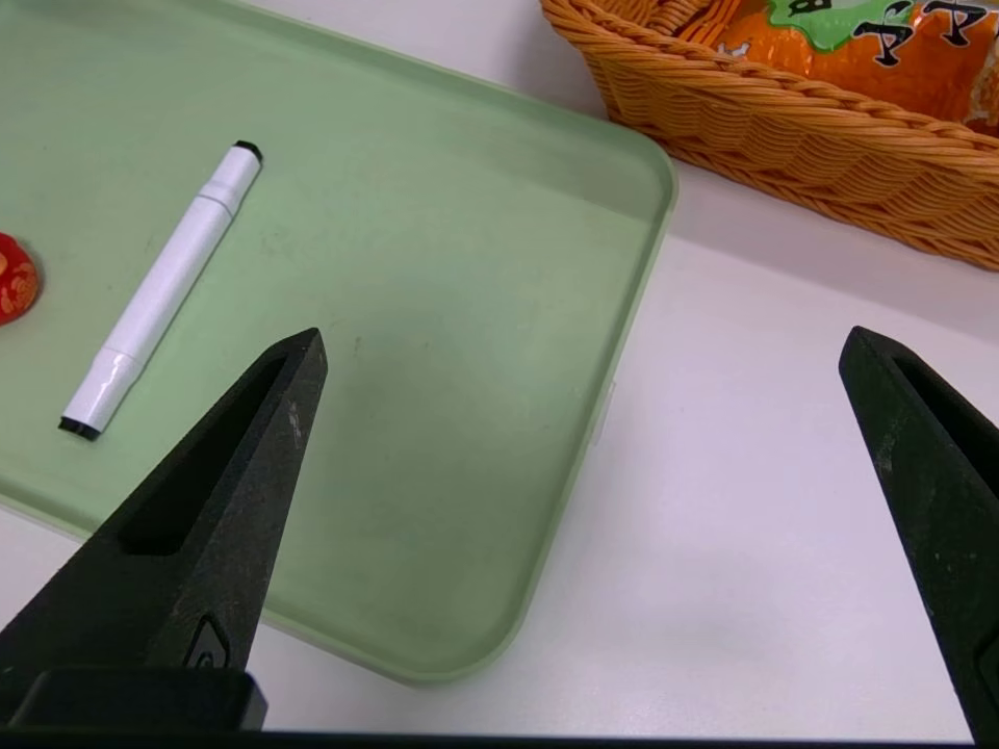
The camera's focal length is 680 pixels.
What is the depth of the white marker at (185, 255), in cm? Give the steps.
Real size ≈ 15.0 cm
Opposite edges: (75, 433), (254, 145)
Size in pixels = √((254 − 75)² + (433 − 145)²) = 339 px
Distance = focal length × real size / size in pixels = 680 × 15.0 / 339 = 30.1 cm
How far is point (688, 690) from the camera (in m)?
0.248
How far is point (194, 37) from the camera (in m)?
0.361
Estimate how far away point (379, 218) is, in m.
0.321
